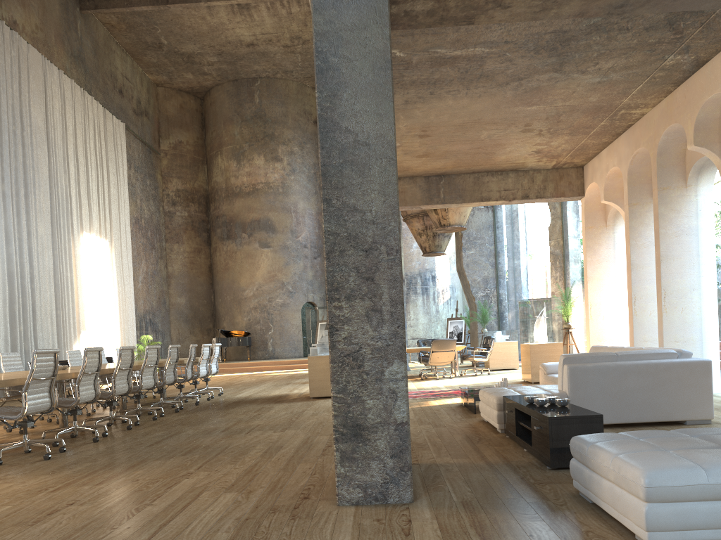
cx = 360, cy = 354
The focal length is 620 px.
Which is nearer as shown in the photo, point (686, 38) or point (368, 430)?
point (368, 430)

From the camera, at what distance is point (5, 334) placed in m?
13.7

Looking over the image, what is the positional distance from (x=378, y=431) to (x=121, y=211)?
19291 mm

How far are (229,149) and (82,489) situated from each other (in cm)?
2275

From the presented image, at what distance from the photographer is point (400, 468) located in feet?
11.8

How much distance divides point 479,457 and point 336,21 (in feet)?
10.4

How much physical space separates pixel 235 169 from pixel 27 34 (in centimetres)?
988

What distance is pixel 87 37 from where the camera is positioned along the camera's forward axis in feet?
62.0

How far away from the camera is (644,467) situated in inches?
104

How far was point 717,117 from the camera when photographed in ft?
23.6

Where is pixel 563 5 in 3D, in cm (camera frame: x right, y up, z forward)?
(144, 247, 439)

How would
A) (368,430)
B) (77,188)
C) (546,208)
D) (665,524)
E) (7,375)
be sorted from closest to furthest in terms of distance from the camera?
1. (665,524)
2. (368,430)
3. (7,375)
4. (77,188)
5. (546,208)

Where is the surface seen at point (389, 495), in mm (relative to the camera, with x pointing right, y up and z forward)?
(165, -824, 3589)

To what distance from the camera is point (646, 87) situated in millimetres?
7522

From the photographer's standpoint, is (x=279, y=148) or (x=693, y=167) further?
(x=279, y=148)

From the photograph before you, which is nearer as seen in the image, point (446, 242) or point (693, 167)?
point (693, 167)

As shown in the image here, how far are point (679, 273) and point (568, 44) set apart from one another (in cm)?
358

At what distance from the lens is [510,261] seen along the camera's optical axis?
4508 centimetres

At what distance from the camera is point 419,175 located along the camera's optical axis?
11.1 metres

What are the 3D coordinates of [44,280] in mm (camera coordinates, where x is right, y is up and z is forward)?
(-7890, 1814, 15426)

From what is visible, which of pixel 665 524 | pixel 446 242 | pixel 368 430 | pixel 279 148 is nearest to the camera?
pixel 665 524

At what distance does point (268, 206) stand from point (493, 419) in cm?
2036

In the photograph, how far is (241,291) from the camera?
983 inches
